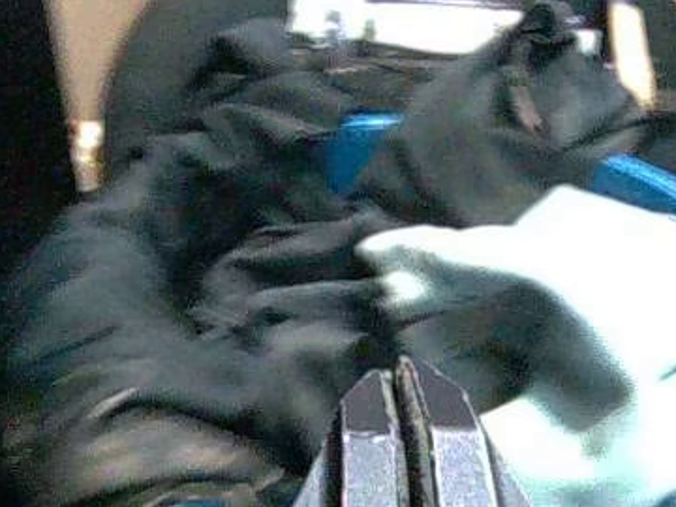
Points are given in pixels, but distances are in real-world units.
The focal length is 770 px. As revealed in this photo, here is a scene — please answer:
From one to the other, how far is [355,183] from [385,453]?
0.352 meters

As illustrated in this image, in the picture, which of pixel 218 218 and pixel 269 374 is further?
pixel 218 218

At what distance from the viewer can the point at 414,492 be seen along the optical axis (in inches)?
3.20

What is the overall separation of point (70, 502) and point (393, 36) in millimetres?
332

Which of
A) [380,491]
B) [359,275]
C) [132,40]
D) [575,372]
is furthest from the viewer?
[132,40]

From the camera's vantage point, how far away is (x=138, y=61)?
1.609ft

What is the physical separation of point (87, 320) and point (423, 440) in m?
0.191

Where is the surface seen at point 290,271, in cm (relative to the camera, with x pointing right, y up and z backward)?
(-2.3, -0.9, -37.2)

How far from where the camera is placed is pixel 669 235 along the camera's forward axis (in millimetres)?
361

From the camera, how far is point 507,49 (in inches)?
16.86

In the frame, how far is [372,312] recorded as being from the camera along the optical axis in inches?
11.50

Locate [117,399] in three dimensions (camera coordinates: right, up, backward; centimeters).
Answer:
(-6.5, -4.3, -22.1)

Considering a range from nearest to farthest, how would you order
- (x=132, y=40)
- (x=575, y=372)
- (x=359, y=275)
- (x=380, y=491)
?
(x=380, y=491) < (x=575, y=372) < (x=359, y=275) < (x=132, y=40)

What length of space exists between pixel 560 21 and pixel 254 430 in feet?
0.959

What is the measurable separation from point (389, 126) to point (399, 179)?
2.9 centimetres

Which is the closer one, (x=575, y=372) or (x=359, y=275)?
(x=575, y=372)

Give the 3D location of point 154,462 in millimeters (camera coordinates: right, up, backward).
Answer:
(-52, -59, -210)

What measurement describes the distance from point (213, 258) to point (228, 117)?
70mm

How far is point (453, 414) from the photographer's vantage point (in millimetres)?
89

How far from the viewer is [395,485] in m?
0.080

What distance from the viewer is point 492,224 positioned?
418 mm

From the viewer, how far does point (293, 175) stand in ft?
1.307

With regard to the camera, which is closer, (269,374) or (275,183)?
(269,374)
